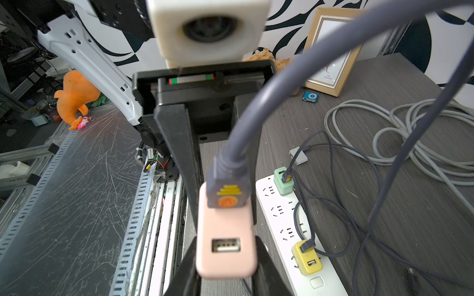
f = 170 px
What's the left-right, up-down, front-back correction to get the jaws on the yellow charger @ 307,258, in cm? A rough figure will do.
right by 12 cm / down by 16 cm / forward by 9 cm
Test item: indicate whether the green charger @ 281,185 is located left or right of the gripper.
right
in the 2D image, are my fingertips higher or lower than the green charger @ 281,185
lower
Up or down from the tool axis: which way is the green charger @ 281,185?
down
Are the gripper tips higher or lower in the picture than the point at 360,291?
higher
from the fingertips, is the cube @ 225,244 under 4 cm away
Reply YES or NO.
YES
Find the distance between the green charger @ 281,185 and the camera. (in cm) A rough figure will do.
around 32 cm
